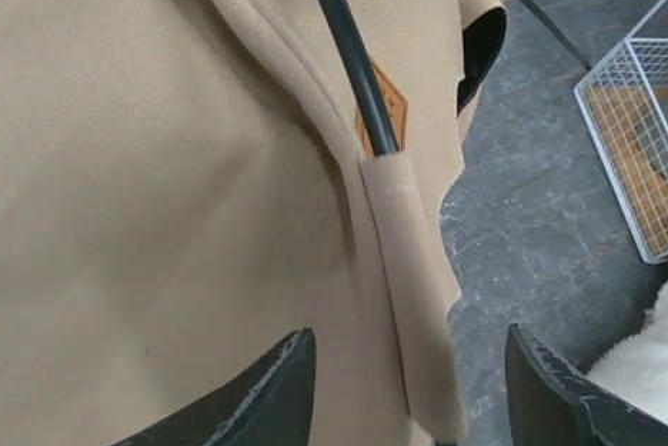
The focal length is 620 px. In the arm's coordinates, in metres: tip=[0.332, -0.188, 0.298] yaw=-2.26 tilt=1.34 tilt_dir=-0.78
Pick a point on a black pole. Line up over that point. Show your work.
Black pole: at (353, 52)
Going straight down, the gripper lands at: (410, 344)
Offset right in the image ~ -0.027 m
Offset up in the image ~ 0.054 m
Image right, in the arm's axes = (cos(yaw), sin(yaw)) = (cos(-2.26), sin(-2.26)) = (-0.636, -0.772)
Image up, in the arm's axes = (-sin(yaw), cos(yaw)) = (0.772, -0.636)
Move = offset right * image right + offset up * image up = -0.027 * (-0.636, -0.772) + 0.054 * (0.772, -0.636) = (0.059, -0.013) m
New position = tip + move = (0.332, -0.188) + (0.059, -0.013) = (0.391, -0.201) m
Length of the move = sqrt(0.059**2 + (-0.013)**2) = 0.060 m
Lined up before the move (within 0.02 m)? 0.060 >= 0.02, so no
